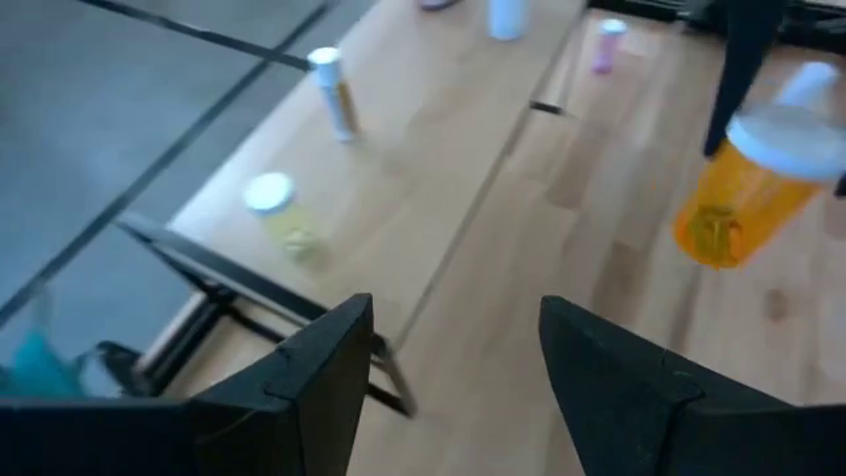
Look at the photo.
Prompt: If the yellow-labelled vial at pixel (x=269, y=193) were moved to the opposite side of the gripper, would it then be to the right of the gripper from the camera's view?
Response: yes

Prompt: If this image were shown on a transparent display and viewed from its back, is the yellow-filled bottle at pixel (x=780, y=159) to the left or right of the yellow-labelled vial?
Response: left

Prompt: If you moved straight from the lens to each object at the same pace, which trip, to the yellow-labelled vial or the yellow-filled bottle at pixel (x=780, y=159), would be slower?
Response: the yellow-labelled vial

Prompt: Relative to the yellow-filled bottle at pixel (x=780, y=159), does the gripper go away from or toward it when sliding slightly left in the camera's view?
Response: away from

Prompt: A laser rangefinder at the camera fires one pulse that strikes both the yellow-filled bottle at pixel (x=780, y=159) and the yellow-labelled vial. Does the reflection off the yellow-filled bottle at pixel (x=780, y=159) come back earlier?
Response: yes

